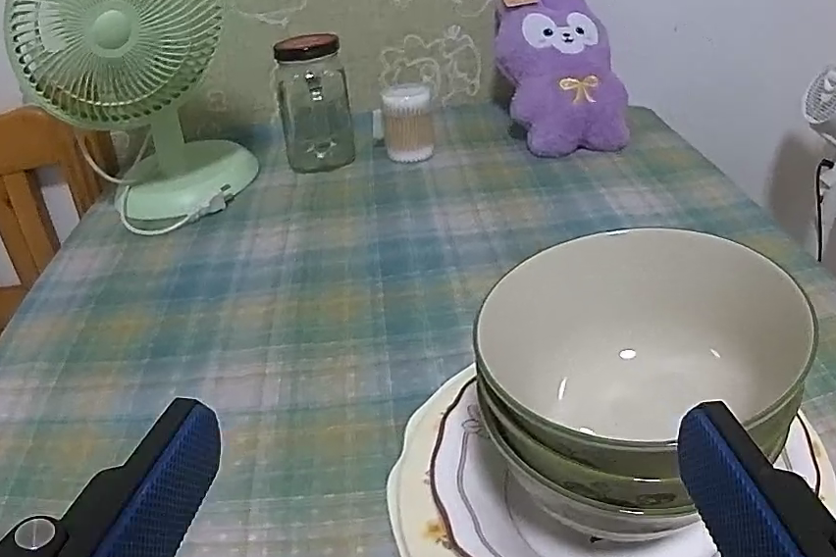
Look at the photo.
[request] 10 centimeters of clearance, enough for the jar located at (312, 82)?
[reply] yes
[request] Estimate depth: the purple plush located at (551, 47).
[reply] around 63.7 centimeters
